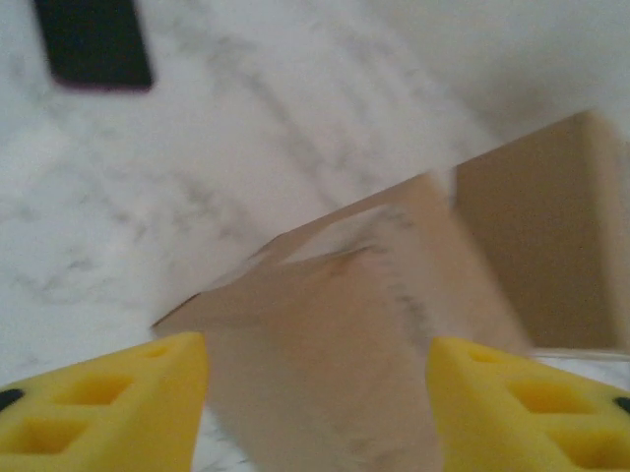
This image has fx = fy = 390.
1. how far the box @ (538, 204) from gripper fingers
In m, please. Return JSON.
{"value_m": 0.378}
